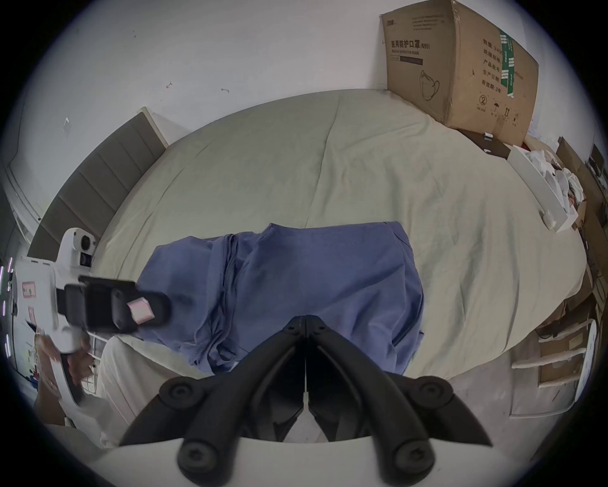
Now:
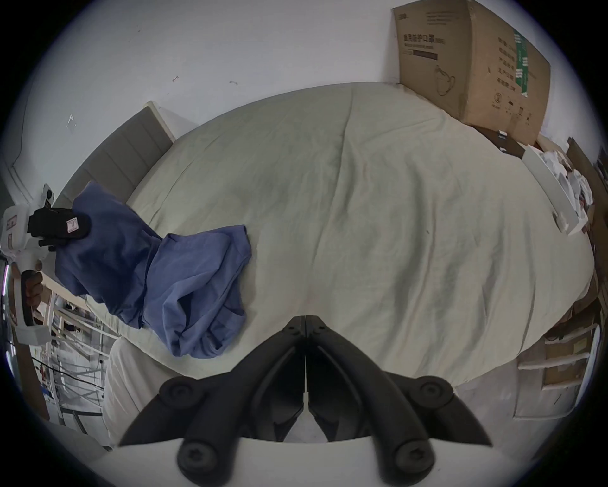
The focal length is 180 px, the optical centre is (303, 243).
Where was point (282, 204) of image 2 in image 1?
[265, 209]
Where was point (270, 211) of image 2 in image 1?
[253, 215]
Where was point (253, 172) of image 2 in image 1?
[239, 179]
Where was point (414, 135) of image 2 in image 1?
[395, 140]
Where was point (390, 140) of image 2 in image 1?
[372, 146]
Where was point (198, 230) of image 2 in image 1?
[187, 233]
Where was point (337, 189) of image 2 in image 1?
[316, 194]
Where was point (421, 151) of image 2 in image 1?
[401, 155]
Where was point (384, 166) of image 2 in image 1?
[363, 171]
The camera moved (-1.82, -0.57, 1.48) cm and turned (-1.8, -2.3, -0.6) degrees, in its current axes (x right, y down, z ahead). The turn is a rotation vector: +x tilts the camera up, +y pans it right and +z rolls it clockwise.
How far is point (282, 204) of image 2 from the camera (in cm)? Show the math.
In image 1: (265, 209)
Lens distortion: small
Corrected for the turn = (265, 209) rotated by (1.8, 2.3, 0.6) degrees = (273, 203)
Disparity in x = 273 - 282 = -9 px, too small to triangulate
Estimated depth ~ 27.2 cm
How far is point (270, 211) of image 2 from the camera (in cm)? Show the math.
In image 1: (253, 215)
Lens distortion: small
Corrected for the turn = (253, 215) rotated by (1.8, 2.3, 0.6) degrees = (261, 209)
Disparity in x = 261 - 270 = -9 px, too small to triangulate
Estimated depth ~ 27.1 cm
